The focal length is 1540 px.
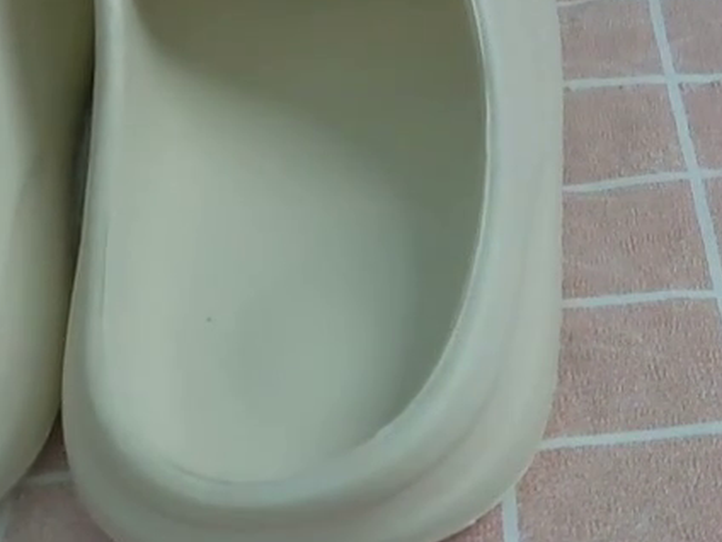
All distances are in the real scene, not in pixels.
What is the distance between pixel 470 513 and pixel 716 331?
0.239 feet

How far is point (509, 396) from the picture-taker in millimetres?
280

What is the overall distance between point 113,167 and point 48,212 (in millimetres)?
20

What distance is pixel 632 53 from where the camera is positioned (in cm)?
40.1

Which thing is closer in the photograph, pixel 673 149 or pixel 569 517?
pixel 569 517

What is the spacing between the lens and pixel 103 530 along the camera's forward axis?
0.984ft

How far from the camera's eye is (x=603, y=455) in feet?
0.984

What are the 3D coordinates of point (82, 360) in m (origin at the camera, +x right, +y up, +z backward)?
(-0.053, -0.017, -0.297)

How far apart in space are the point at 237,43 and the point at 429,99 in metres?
0.052

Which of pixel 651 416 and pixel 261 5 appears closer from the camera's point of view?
pixel 651 416

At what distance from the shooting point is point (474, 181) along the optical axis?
0.334 meters

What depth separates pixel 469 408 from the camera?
27.3 centimetres

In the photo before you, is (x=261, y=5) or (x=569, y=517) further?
(x=261, y=5)

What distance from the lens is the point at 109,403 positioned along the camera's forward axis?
288 mm

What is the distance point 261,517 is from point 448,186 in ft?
0.306

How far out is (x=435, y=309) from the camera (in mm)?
309

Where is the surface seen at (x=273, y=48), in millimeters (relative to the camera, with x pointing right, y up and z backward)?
(-21, 53, -376)

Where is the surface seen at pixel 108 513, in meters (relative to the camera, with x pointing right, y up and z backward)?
(-0.048, -0.046, -0.293)

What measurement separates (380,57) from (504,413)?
121 millimetres

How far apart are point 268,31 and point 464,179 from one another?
7.4cm

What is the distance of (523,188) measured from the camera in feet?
0.994
